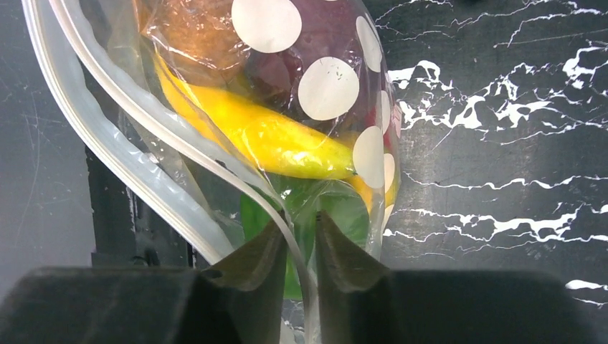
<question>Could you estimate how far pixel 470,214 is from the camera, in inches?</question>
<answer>roughly 10.8 inches</answer>
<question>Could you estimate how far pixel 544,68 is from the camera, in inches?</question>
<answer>roughly 9.7 inches</answer>
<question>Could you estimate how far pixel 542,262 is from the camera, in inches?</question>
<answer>roughly 10.6 inches</answer>
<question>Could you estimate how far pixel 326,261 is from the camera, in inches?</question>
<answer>roughly 3.4 inches</answer>
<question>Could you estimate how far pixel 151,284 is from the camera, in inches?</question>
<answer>roughly 1.3 inches</answer>
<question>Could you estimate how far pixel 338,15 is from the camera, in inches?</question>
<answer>roughly 5.4 inches</answer>
